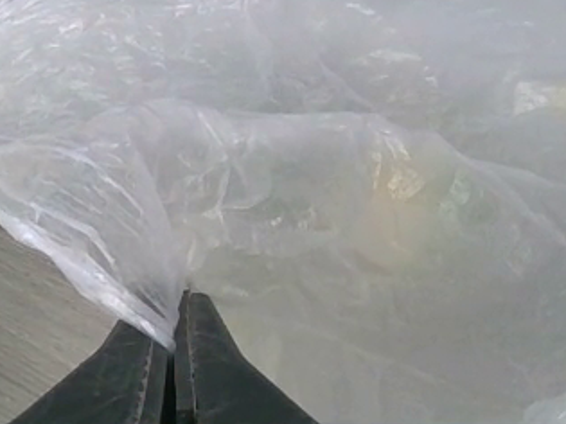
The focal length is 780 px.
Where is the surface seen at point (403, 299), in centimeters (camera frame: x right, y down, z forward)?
(3.6, 2.7, 24.6)

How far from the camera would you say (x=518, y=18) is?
0.290 metres

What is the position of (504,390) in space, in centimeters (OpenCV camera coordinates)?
(7.3, 6.0, 27.0)

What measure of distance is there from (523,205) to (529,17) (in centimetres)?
7.7

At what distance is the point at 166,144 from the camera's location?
0.618 ft

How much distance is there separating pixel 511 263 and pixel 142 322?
16.7 centimetres

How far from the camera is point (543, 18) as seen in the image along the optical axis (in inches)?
11.52

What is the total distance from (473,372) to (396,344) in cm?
3.3

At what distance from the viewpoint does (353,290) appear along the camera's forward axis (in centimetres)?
23.7

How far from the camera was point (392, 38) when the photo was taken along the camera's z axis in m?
0.268

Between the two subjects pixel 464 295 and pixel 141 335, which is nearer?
pixel 141 335

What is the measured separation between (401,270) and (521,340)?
0.181 feet

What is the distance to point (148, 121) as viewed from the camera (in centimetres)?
18.6

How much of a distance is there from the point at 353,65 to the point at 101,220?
0.437ft

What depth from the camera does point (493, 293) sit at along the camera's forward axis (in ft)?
0.850

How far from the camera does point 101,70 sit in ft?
0.697

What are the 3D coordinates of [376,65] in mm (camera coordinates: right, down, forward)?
(30, -48, 261)

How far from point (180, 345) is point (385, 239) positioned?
135 millimetres

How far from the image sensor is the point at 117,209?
0.495ft
